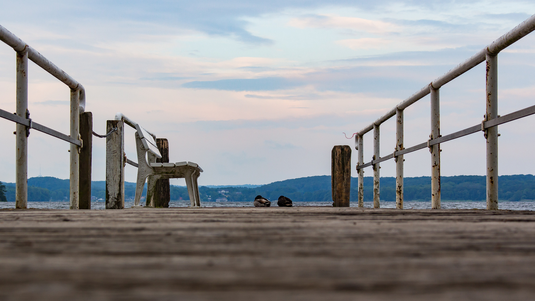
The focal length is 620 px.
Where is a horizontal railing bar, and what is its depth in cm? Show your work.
Pixel: (456, 135)
Edges: (425, 145), (480, 127)
Apparent size = sqrt((480 - 425)**2 + (145 - 127)**2) = 58 px
Real size ~ 39.1 cm
Distance from the camera = focal length * real size / apparent size = 620 * 39.1 / 58 = 418.0 cm
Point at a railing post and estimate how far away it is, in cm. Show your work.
Pixel: (21, 130)
Edges: (21, 208), (26, 47)
Apparent size = sqrt((26 - 21)**2 + (208 - 47)**2) = 161 px
Real size ~ 103.0 cm
Distance from the camera = focal length * real size / apparent size = 620 * 103.0 / 161 = 396.6 cm
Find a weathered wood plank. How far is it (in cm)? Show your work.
Pixel: (86, 160)
Edges: (85, 208), (87, 112)
Apparent size = sqrt((87 - 85)**2 + (208 - 112)**2) = 96 px
Real size ~ 69.6 cm
Distance from the camera = focal length * real size / apparent size = 620 * 69.6 / 96 = 449.5 cm
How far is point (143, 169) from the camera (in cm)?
618.9
